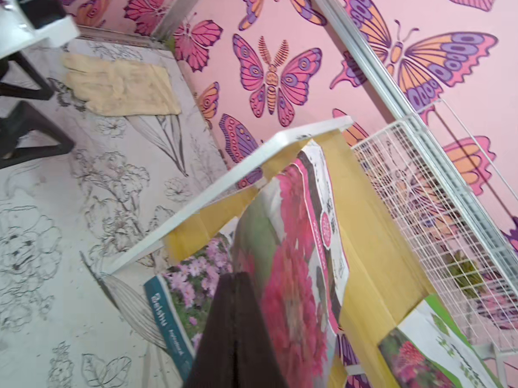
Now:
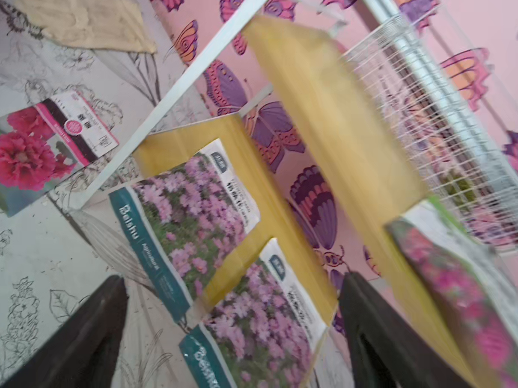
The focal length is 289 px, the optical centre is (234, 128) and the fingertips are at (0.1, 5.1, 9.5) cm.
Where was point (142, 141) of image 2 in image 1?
[171, 230]
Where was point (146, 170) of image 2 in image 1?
[173, 253]
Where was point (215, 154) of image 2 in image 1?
[233, 234]
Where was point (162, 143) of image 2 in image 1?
[187, 225]
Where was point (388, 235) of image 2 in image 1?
[381, 355]
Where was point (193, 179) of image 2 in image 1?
[213, 262]
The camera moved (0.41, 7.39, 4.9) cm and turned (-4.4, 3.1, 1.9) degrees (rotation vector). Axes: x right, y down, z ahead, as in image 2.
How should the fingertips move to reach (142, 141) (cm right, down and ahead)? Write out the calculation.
Same point in image 1: (171, 230)
Lens distortion: small, but non-square pixels can throw off triangulation
Depth ~ 29.0 cm
Right of the camera = (x - centre x) * depth / focal length = (142 - 234) * 29.0 / 289 = -9.2 cm
Down from the camera = (y - centre y) * depth / focal length = (141 - 128) * 29.0 / 289 = 1.3 cm
From the fingertips = (right, down, depth) - fingertips = (-9.2, 1.3, 29.0) - (0.1, 5.1, 9.5) = (-9.3, -3.8, 19.5) cm
Would the fingertips close on that exact spot? no
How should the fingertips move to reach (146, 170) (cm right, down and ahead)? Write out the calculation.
Same point in image 1: (173, 253)
Lens distortion: small, but non-square pixels can throw off triangulation
Depth ~ 29.3 cm
Right of the camera ~ -8.9 cm
Down from the camera ~ 4.0 cm
From the fingertips = (right, down, depth) - fingertips = (-8.9, 4.0, 29.3) - (0.1, 5.1, 9.5) = (-9.0, -1.1, 19.8) cm
Would the fingertips close on that exact spot? no
